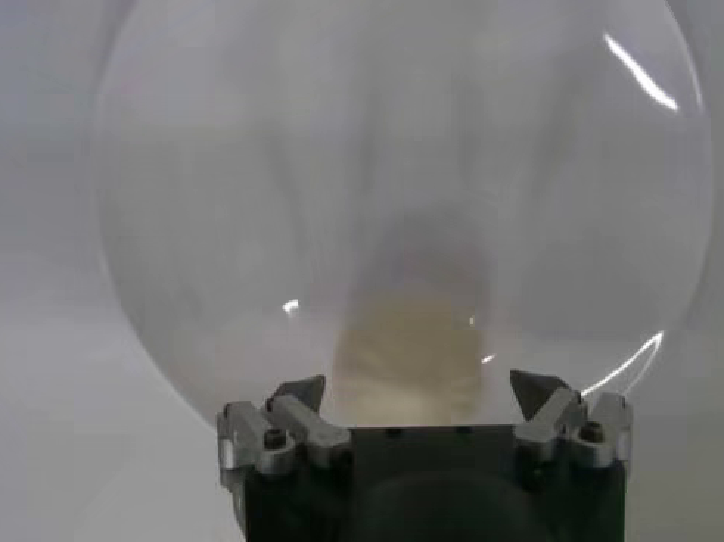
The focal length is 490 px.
the baozi seen at (407,351) distance from lens:
272 millimetres
distance from camera to the spot at (140,342):
255 millimetres
viewer distance to the spot at (418,267):
271 millimetres
Distance (the spot at (507,223), the baozi seen at (407,351)):
92 millimetres
the spot at (140,342)–the spot at (152,153) distance:
94 millimetres
